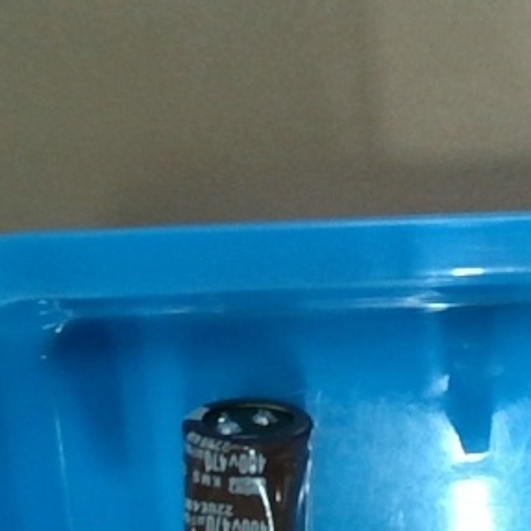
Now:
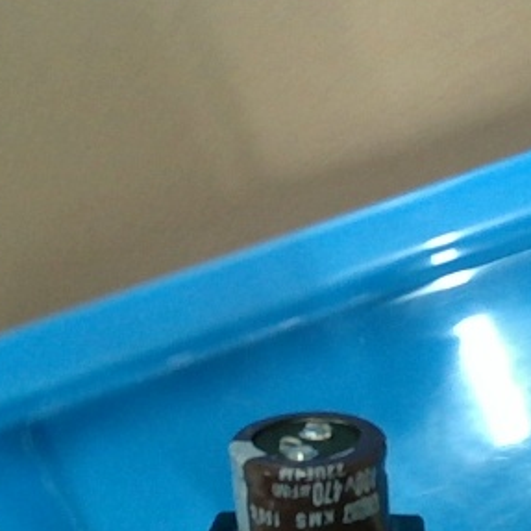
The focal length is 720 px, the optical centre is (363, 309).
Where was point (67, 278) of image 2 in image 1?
[208, 187]
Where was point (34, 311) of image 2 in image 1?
[164, 210]
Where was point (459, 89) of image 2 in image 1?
out of view
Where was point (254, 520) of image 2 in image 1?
moved
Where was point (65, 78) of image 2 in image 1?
out of view
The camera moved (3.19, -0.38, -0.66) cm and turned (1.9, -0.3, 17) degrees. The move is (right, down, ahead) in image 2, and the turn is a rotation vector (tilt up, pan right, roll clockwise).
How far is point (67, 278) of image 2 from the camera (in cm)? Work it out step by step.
Match in image 1: (208, 187)
Lens distortion: small
Corrected for the turn = (208, 187) rotated by (-1.9, 0.3, -17) degrees = (187, 261)
Disparity in x = 187 - 67 = 120 px
Pixels from centre = 187 - 363 = -176 px
Depth = (focal length × move right - pixels from centre × move ahead) / disparity = (720 × 3.19 - (-176) × (-0.66)) / 120 = (2296.8 - 116.16) / 120 = 2180.64 / 120 = 18.2 cm
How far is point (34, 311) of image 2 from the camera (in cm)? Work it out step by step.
Match in image 1: (164, 210)
Lens distortion: small
Corrected for the turn = (164, 210) rotated by (-1.9, 0.3, -17) degrees = (152, 296)
Disparity in x = 152 - 34 = 118 px
Pixels from centre = 152 - 363 = -211 px
Depth = (focal length × move right - pixels from centre × move ahead) / disparity = (720 × 3.19 - (-211) × (-0.66)) / 118 = (2296.8 - 139.26) / 118 = 2157.54 / 118 = 18.3 cm
